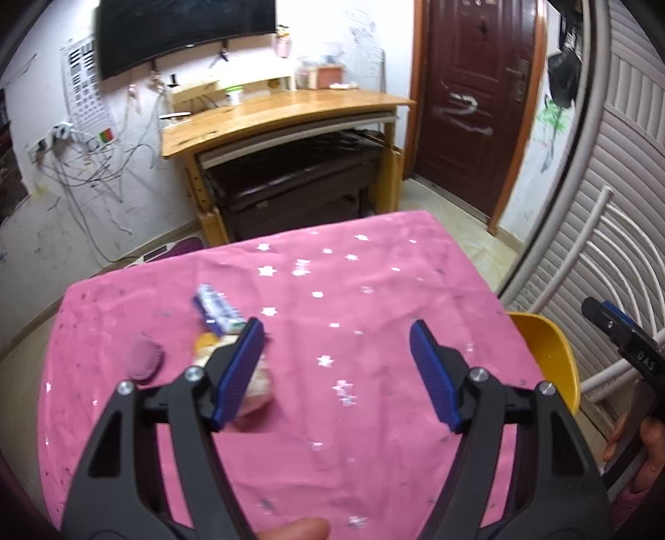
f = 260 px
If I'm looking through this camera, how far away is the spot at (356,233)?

It's about 30.1 cm away.

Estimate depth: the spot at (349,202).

Close to 164.3 cm.

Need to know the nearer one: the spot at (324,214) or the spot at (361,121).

I'd say the spot at (361,121).

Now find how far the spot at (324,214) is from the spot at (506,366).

Around 144.2 cm, point to point.

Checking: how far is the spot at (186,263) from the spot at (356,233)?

Somewhere around 20.8 cm.

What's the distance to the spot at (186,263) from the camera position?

26.9 cm, roughly.

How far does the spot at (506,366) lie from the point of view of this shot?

Roughly 17.8 cm from the viewpoint.

